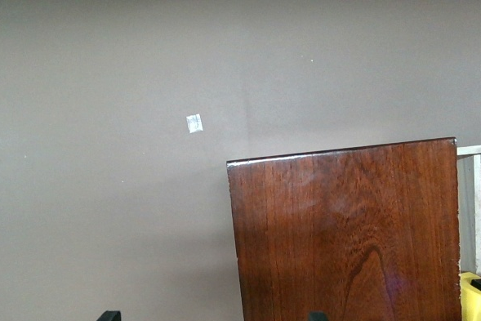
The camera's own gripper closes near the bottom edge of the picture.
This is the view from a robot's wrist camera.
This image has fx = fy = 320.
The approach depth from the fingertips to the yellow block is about 20.9 centimetres.
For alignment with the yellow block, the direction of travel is right.
